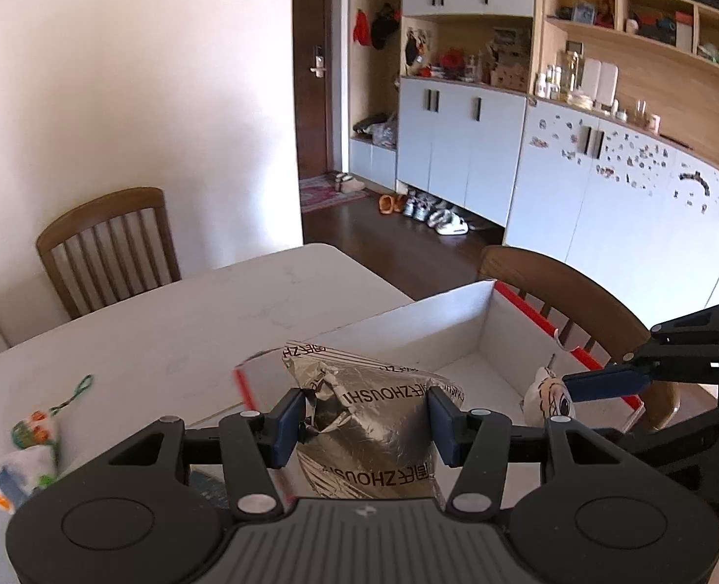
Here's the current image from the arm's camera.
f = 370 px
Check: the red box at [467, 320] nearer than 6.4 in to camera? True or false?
False.
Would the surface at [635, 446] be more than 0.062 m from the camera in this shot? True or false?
True.
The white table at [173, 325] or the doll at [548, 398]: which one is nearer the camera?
The doll.
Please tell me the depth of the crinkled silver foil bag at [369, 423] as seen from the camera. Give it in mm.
125 mm.
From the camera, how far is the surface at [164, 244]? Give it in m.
1.059 m.
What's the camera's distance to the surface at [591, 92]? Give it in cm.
145.5 cm.
